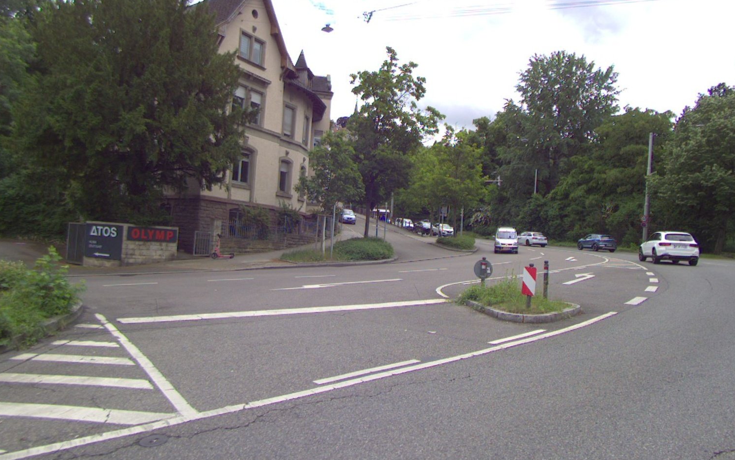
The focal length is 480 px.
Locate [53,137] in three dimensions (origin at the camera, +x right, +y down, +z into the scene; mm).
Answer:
(-13863, -3923, 20700)

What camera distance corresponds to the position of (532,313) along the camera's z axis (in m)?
8.62

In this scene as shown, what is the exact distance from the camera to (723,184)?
39.1m

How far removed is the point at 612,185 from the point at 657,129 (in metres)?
7.86

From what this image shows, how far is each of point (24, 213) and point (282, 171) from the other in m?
17.3

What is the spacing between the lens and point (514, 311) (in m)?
8.56

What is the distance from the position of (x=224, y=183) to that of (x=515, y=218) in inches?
2041

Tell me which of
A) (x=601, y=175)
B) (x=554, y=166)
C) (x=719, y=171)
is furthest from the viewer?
(x=554, y=166)

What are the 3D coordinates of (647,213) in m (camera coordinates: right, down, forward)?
(27.52, -1.53, 48.57)

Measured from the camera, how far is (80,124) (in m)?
18.5

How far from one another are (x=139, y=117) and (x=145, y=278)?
743cm

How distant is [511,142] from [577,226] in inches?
907

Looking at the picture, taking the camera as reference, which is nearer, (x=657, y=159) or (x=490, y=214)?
(x=657, y=159)

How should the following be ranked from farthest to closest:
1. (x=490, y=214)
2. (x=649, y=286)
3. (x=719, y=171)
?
(x=490, y=214) → (x=719, y=171) → (x=649, y=286)

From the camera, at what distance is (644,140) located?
54.9 meters

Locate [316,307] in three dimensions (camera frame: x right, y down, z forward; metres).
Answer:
(-1.00, 1.45, 9.36)

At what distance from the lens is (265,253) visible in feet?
81.5

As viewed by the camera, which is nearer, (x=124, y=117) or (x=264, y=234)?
(x=124, y=117)

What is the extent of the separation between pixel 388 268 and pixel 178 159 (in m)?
12.2

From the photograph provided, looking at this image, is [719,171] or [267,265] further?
[719,171]

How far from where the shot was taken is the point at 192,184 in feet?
86.8

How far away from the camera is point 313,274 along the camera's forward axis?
15.8 meters

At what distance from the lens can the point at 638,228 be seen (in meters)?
48.1
